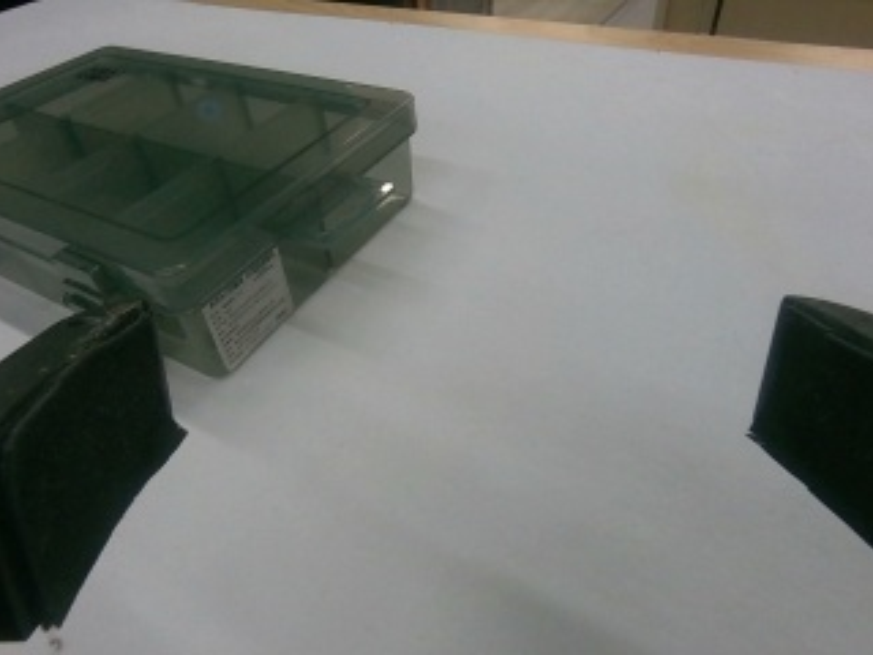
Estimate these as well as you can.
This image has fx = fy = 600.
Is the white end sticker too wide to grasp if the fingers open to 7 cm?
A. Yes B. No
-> B
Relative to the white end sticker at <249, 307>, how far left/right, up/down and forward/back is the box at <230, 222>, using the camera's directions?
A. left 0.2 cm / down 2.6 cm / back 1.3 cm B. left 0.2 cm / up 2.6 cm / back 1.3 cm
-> B
